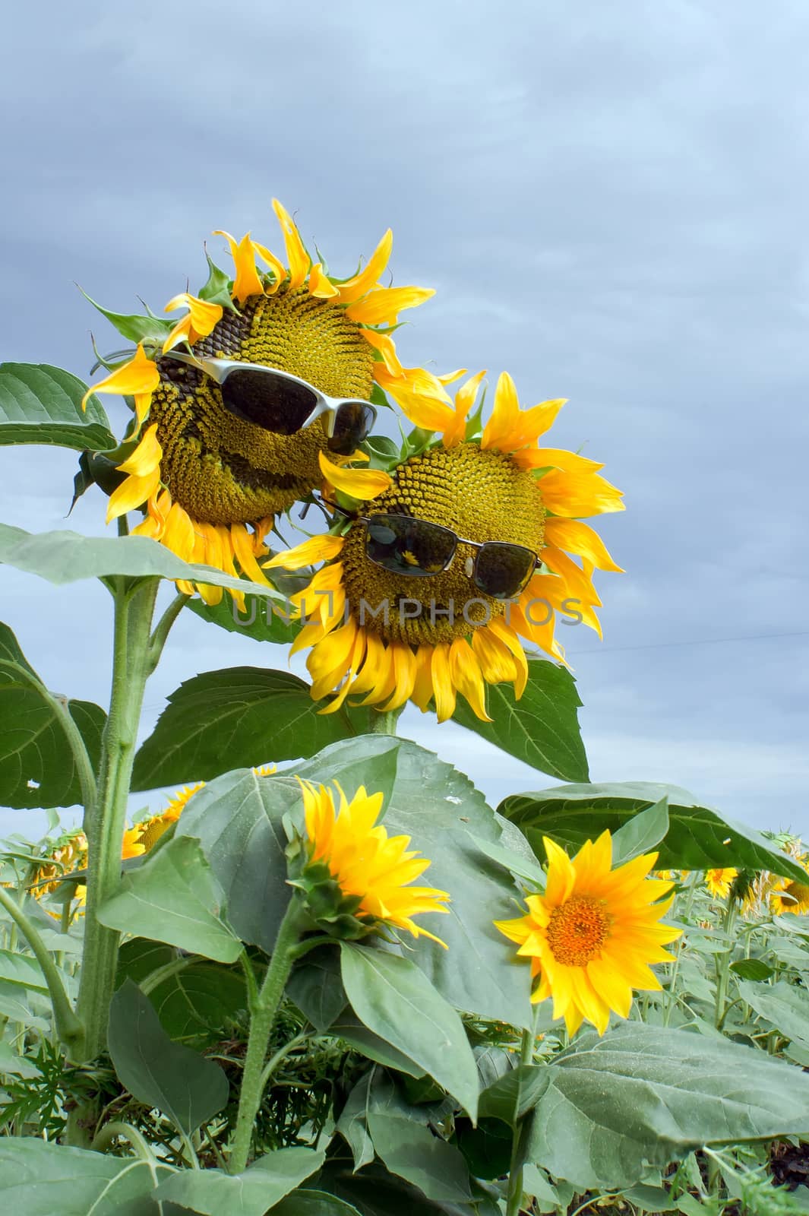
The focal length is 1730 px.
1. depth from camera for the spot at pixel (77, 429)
About 108.0 cm
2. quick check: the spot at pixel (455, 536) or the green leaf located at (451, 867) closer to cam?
The green leaf located at (451, 867)
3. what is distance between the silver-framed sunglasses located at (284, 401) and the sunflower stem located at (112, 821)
About 28.4 cm
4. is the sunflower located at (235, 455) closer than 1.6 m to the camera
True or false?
True
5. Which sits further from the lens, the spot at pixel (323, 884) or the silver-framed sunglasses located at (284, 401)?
The silver-framed sunglasses located at (284, 401)
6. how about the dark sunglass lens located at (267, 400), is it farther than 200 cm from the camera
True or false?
False
